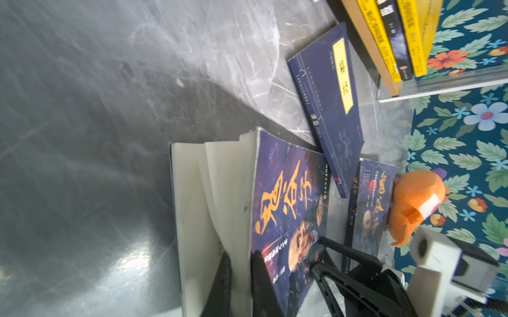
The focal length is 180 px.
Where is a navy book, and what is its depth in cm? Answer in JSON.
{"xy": [320, 66], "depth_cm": 20.8}
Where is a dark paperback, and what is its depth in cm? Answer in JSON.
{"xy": [373, 183], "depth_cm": 35.2}
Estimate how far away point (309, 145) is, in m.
0.228
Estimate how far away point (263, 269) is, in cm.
7.8
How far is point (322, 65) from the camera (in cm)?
21.1
